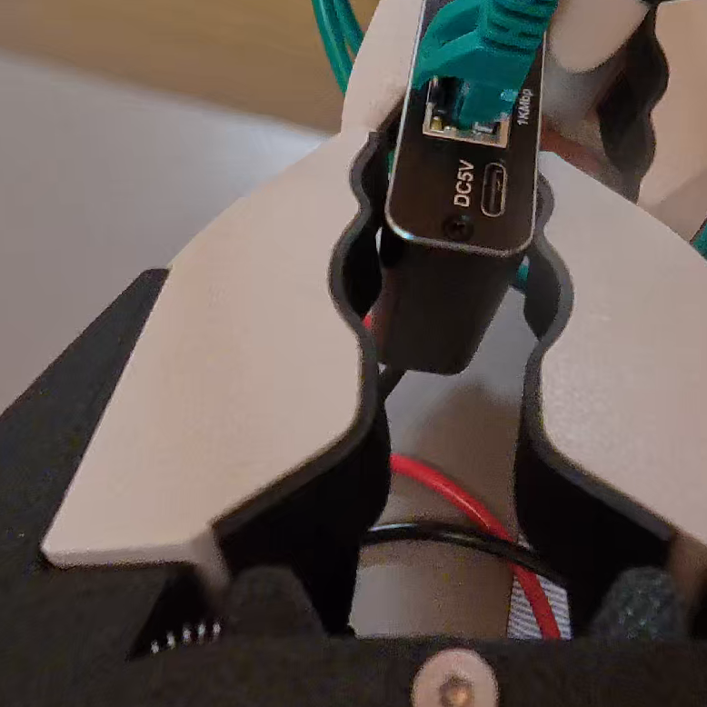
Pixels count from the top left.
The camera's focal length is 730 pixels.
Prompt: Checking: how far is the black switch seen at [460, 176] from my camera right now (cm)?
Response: 10.1 centimeters.

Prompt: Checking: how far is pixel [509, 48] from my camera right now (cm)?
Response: 8.9 centimeters.

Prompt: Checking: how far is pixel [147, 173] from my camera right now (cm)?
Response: 33.5 centimeters.

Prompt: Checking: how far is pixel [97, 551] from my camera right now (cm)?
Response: 7.2 centimeters.

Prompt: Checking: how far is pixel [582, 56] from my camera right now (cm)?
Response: 18.7 centimeters.

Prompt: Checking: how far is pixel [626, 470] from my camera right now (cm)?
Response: 7.0 centimeters.

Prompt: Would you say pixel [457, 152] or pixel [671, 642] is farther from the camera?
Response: Pixel [457, 152].

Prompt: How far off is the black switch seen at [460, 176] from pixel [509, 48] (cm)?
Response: 2.0 centimeters.

